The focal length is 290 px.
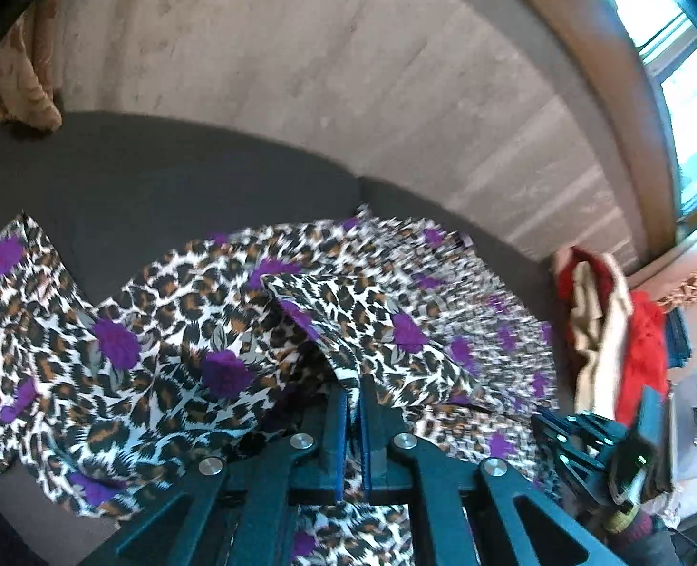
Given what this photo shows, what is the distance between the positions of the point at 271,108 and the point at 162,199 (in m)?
0.148

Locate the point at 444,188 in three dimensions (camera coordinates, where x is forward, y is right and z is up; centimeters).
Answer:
(41.2, 14.5, 14.4)

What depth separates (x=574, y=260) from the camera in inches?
19.77

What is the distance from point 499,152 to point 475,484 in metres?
0.413

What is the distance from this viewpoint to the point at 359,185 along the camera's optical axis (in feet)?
1.148

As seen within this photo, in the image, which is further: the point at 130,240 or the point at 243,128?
the point at 243,128

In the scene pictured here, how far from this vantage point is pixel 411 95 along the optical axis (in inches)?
10.69

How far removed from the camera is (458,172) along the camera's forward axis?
1.258 feet

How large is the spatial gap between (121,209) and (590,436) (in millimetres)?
523

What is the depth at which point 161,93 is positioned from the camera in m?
0.206

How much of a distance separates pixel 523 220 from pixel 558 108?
245mm

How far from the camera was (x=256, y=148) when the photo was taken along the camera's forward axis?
297mm

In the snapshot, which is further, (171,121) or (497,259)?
(497,259)

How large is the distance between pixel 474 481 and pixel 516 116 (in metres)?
0.394

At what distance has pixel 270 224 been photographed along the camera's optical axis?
0.835ft

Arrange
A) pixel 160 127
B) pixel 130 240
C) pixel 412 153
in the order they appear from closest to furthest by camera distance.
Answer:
pixel 130 240 → pixel 160 127 → pixel 412 153

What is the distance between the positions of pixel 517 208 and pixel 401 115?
0.932 ft

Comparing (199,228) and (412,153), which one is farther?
(412,153)

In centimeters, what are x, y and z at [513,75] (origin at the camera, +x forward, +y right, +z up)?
(23.3, 18.5, 24.2)

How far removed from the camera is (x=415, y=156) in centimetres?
35.7

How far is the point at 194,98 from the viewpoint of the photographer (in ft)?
0.744

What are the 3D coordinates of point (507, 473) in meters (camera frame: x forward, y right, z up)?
(0.056, 0.042, -0.049)

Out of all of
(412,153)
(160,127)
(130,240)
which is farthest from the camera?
(412,153)
